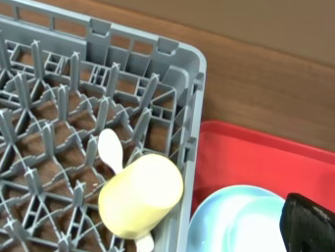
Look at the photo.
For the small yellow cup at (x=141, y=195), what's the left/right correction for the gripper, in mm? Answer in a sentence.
For the fingers to line up with the small yellow cup at (x=141, y=195), the hand should shift 11 millimetres to the right.
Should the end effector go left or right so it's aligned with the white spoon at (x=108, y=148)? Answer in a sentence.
With respect to the fingers, the white spoon at (x=108, y=148) is located on the left.
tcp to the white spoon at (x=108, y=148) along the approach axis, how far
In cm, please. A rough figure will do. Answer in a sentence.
The remaining forward travel before the fingers are even with the white spoon at (x=108, y=148) is 27 centimetres.
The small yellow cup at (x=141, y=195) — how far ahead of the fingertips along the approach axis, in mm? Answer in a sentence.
The approach depth from the fingertips to the small yellow cup at (x=141, y=195) is about 161 millimetres.
